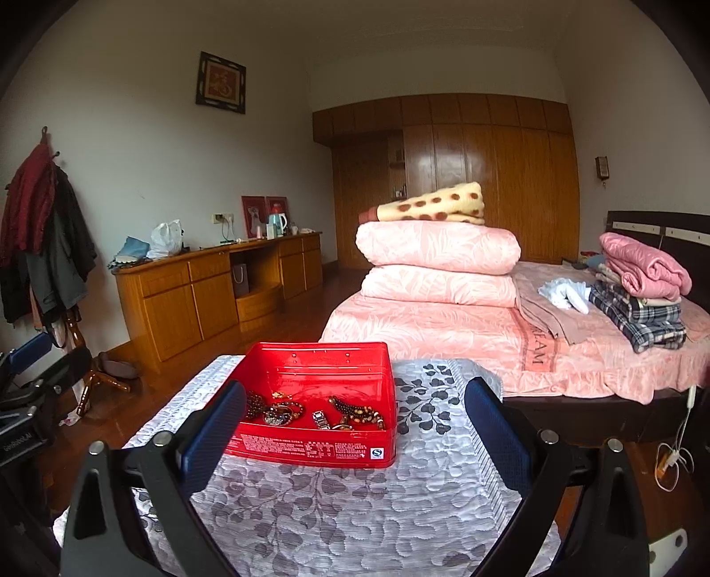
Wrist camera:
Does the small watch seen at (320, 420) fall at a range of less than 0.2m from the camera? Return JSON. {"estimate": false}
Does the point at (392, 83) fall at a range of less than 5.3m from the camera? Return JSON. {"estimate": true}
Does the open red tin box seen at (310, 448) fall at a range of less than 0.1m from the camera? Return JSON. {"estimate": false}
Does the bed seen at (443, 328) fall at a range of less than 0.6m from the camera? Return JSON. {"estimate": false}
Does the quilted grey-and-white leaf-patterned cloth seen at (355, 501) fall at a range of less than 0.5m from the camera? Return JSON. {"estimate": true}
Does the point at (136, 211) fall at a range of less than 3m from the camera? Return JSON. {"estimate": true}
